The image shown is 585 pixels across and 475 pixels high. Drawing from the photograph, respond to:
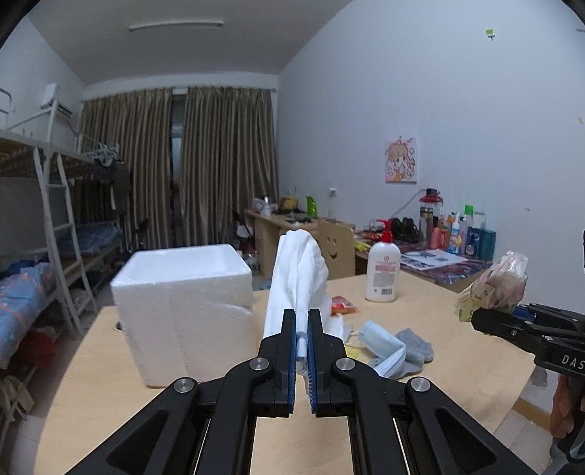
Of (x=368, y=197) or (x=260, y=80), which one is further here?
(x=260, y=80)

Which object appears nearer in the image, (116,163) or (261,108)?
(116,163)

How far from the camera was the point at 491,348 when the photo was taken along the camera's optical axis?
307mm

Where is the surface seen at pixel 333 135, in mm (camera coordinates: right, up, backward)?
(392, 1001, -2221)

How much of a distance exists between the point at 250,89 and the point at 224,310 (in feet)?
13.180

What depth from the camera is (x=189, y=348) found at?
0.865 ft

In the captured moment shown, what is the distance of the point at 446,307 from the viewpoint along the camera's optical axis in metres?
0.497

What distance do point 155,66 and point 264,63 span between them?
1694 millimetres

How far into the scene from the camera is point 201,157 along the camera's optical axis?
10.801ft

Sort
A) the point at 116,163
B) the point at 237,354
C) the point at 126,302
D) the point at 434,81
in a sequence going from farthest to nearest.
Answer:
the point at 116,163, the point at 434,81, the point at 237,354, the point at 126,302

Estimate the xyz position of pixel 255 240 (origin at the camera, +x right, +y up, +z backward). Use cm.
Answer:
(-45.4, -4.0, -301.2)

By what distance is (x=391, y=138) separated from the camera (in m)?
1.525

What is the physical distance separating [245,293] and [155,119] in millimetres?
3788

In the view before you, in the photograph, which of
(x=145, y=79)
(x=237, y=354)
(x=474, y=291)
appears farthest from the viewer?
(x=145, y=79)

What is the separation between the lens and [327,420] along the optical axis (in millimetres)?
225

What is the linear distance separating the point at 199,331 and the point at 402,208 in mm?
1526

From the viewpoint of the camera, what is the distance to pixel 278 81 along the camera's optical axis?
3.489 m

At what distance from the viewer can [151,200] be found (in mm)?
3120

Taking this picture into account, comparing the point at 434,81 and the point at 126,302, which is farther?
the point at 434,81

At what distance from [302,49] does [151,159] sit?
2.659 metres

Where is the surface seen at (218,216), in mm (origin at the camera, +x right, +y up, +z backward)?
(-1109, 318, -3532)

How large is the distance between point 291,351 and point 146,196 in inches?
147.16

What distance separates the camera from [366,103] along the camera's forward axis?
1.714 m
